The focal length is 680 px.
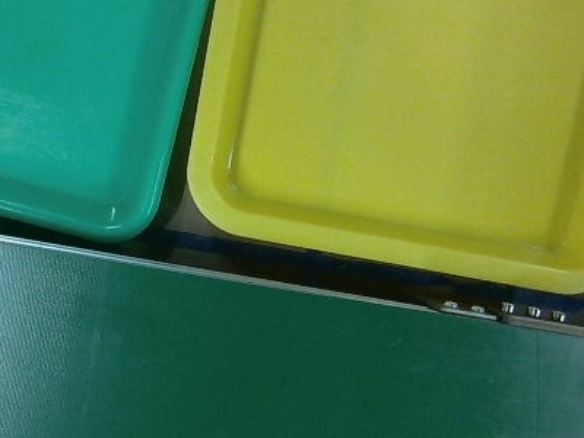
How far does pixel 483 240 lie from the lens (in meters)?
0.432

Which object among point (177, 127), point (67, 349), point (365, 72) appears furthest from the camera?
point (365, 72)

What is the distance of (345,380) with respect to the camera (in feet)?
1.176

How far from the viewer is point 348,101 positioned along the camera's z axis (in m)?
0.422

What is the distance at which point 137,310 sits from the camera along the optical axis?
34.8 cm

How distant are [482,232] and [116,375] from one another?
9.38 inches

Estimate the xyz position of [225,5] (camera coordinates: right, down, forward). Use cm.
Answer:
(-3.7, -11.9, 38.6)

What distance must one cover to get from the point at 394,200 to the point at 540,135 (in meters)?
0.098

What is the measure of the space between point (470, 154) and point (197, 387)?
0.219 m

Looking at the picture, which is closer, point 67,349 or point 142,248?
point 67,349

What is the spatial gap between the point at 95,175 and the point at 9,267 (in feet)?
0.290

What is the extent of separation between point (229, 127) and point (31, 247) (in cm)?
13.5

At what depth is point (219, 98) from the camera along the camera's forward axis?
1.273 feet

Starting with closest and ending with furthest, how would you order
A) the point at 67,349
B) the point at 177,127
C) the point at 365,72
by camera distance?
the point at 67,349
the point at 177,127
the point at 365,72

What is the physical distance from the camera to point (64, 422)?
346 millimetres

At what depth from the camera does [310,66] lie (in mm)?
419

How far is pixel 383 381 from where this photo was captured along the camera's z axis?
1.182 feet

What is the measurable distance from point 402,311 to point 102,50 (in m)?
0.232

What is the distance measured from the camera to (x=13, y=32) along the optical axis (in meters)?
0.401

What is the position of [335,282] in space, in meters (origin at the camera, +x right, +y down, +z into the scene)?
(0.027, 0.040, 0.427)

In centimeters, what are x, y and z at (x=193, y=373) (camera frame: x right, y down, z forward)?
(-5.2, 8.1, 35.1)

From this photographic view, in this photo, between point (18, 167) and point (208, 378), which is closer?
point (208, 378)

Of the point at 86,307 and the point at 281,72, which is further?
the point at 281,72
